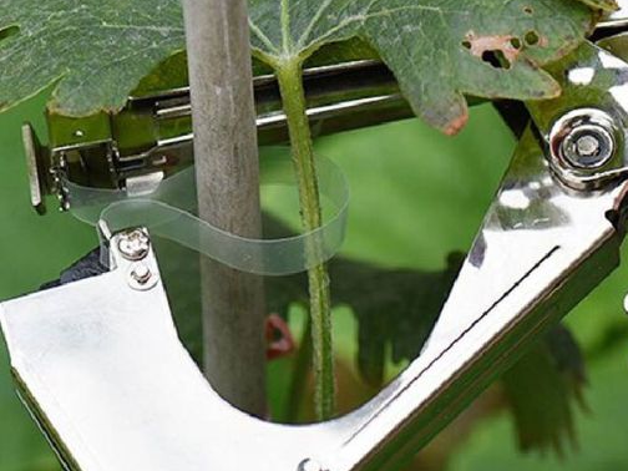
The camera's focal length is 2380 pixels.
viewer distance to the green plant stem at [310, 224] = 60.2 cm
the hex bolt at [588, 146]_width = 1.4 cm
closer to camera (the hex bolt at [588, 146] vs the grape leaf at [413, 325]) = The hex bolt
